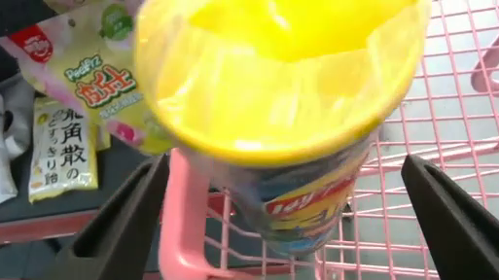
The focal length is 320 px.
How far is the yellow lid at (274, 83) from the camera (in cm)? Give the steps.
Real span ≈ 5.9 cm
Edge pixels: (139, 83), (409, 83)
Span in the image = 409 - 139 = 270 px
Depth = focal length × real span / span in the image = 320 × 5.9 / 270 = 7.0 cm
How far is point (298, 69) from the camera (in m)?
0.07
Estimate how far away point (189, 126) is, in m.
0.07
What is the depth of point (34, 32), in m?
0.33
